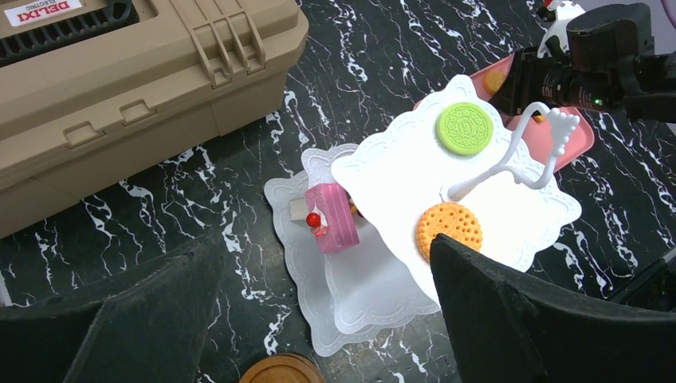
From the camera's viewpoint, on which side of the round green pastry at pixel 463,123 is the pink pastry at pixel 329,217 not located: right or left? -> right
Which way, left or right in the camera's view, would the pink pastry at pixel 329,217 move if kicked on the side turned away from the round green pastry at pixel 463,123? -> right
